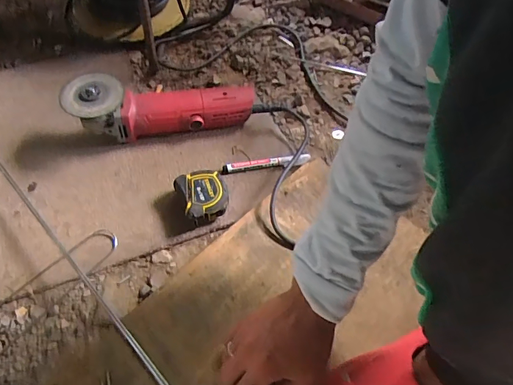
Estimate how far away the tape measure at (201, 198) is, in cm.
58.9
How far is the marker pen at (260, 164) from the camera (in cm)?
63.9
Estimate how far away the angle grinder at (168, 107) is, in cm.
63.9
